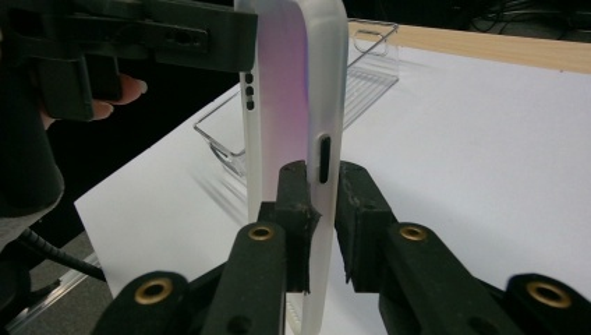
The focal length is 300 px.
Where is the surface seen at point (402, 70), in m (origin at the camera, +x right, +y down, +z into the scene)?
(0.148, -0.133, 0.418)

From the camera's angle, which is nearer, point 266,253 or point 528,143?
point 266,253

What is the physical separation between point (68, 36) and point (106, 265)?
1.017 feet

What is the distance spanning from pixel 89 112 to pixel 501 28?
185.4cm

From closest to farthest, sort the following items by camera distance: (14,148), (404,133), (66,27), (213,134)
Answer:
(66,27), (14,148), (404,133), (213,134)

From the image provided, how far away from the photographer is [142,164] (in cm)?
44.6

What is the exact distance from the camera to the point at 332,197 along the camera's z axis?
0.303 ft

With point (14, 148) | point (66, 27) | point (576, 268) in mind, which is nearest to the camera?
point (66, 27)

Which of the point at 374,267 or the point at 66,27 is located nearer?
the point at 374,267

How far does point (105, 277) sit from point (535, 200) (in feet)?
1.42

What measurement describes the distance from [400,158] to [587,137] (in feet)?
0.52

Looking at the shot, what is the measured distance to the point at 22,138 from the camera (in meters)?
0.14

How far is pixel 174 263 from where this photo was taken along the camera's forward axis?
12.19 inches

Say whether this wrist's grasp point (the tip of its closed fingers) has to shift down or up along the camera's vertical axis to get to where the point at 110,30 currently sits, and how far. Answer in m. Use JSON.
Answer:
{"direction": "up", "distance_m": 0.053}

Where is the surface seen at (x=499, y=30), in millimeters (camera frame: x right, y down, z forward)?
(1001, -669, 1469)

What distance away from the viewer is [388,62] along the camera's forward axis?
434mm

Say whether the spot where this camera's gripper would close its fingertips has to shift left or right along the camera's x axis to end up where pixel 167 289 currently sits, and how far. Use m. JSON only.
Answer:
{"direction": "left", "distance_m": 0.032}

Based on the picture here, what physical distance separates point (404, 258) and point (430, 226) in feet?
0.72

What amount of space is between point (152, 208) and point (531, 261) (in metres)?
0.38

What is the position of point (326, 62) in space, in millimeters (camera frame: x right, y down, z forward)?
(8, -26, 76)

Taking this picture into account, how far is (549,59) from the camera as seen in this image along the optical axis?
1.232 feet

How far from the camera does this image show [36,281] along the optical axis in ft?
4.08

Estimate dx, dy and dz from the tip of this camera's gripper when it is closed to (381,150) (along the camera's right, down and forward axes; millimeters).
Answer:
(85, -25, 219)

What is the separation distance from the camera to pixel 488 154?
288 millimetres

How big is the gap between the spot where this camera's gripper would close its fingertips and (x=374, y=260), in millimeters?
42

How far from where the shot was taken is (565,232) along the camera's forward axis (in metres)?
0.22

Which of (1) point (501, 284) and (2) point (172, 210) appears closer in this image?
(1) point (501, 284)
